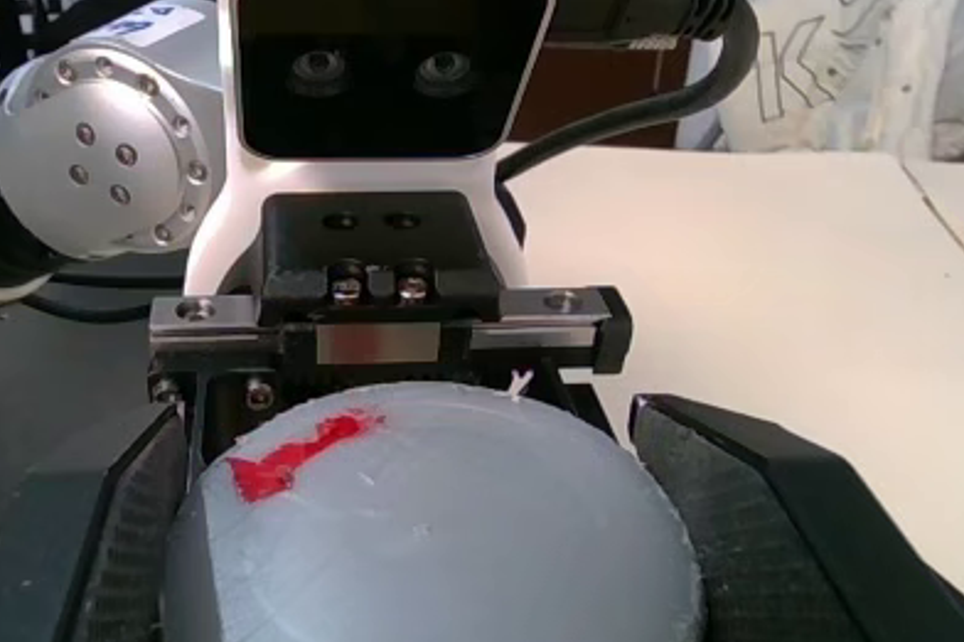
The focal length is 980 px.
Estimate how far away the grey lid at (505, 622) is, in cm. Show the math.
True size ≈ 4.3 cm
Opposite edges: (165, 605), (700, 633)
Size in pixels = √((700 - 165)² + (633 - 605)²) = 536 px
Depth = focal length × true size / size in pixels = 980 × 4.3 / 536 = 7.9 cm
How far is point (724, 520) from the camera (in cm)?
8.1
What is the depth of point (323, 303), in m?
0.14
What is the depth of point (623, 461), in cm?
9.0
